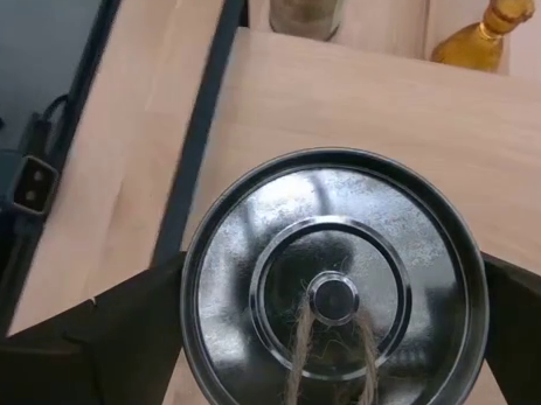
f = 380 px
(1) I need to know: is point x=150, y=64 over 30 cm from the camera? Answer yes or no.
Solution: Yes
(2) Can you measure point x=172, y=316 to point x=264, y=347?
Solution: About 2.3 cm apart.
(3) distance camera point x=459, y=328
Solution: Around 8.7 cm.
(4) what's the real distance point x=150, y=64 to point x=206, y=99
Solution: Best guess: 25.1 cm.
